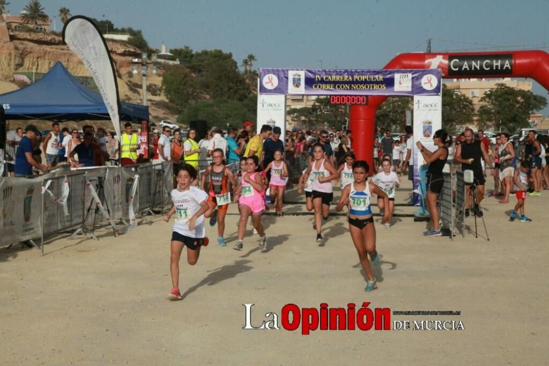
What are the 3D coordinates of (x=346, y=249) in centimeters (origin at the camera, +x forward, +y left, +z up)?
(1129, -112, -104)

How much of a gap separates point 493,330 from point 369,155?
582 inches

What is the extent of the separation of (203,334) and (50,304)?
6.81 ft

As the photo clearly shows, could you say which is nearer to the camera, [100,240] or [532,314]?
[532,314]

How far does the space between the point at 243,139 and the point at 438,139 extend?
24.0 feet

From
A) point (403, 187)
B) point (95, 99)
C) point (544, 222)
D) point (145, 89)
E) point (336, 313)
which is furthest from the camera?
point (145, 89)

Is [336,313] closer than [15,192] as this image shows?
Yes

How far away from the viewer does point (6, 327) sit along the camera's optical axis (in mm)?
6727

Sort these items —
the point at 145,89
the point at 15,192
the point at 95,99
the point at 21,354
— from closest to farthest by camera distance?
1. the point at 21,354
2. the point at 15,192
3. the point at 95,99
4. the point at 145,89

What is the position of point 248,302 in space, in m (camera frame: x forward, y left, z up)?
(7.73, 0.27, -1.28)

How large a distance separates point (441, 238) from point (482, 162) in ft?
11.7

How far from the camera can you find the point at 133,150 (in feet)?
58.5

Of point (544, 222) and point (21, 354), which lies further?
point (544, 222)

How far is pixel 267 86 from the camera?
687 inches

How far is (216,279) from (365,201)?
212 cm

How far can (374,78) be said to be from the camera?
56.7ft

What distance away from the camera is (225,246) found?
11.5m

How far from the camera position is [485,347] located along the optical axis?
20.1 feet

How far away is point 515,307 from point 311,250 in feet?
13.7

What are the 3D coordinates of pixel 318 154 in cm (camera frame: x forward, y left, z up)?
(1247, -76, 50)

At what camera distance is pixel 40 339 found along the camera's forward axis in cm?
635

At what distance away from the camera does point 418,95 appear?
1706cm

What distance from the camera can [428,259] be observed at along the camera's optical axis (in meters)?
10.4
